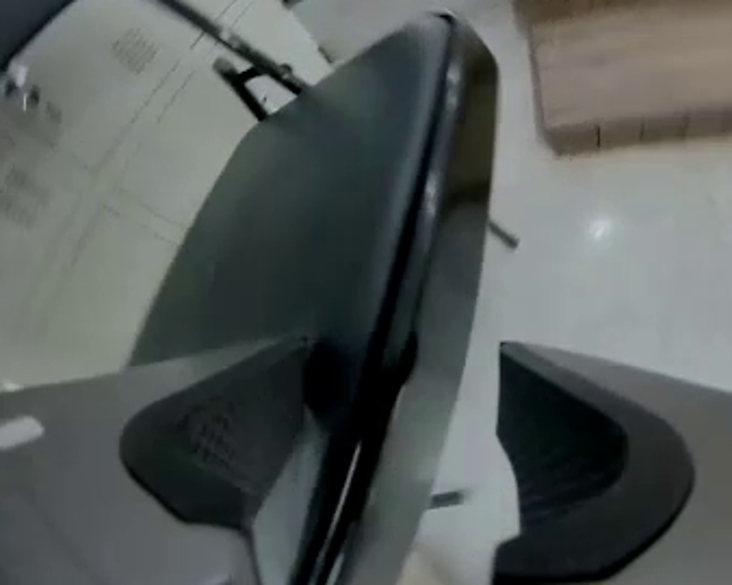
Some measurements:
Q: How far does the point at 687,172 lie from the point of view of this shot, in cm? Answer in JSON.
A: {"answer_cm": 39.4}
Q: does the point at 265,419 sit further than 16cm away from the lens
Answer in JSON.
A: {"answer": false}
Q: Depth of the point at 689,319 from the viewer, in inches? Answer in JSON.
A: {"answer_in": 14.8}
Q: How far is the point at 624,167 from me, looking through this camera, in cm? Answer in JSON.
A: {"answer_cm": 46.5}
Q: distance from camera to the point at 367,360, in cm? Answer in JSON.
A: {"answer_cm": 10.5}
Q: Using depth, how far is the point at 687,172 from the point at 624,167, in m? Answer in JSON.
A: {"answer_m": 0.119}
